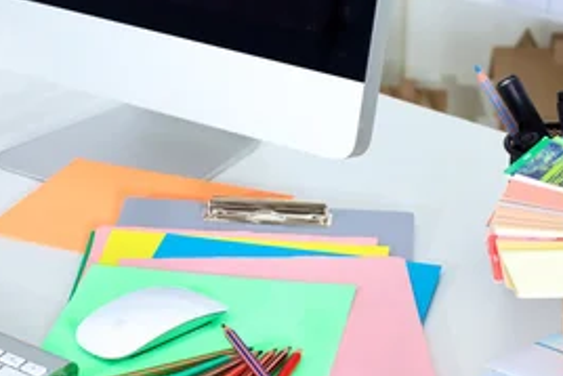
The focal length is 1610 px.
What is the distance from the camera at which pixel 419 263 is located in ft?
4.18

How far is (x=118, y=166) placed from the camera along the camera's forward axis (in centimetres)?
146

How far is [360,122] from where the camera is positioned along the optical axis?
1249 mm

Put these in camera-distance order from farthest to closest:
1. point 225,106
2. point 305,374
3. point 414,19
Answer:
point 414,19 → point 225,106 → point 305,374

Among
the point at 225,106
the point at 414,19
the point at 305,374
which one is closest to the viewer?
the point at 305,374

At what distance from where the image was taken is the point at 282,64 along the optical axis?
4.18ft

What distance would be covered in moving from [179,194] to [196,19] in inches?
6.5

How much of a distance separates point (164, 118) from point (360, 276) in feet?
1.29

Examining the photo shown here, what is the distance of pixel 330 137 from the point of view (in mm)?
1259

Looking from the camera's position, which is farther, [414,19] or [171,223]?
[414,19]

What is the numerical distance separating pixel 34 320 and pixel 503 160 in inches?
19.1

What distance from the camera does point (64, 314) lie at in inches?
46.8

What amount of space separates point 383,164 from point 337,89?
0.23m

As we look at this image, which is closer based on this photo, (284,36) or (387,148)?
(284,36)

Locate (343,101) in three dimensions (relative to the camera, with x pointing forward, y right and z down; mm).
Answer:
(1249, 48, -67)

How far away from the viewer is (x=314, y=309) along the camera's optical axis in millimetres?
1186

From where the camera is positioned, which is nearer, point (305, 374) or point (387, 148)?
point (305, 374)

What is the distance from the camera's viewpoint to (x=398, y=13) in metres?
3.11

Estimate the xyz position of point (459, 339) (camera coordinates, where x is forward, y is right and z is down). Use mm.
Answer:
(1162, 129, 110)

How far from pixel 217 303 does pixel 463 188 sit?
334mm

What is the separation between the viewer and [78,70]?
140cm

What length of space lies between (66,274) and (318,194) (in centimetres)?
25

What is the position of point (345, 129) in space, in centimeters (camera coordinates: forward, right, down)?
(125, 5, -5)
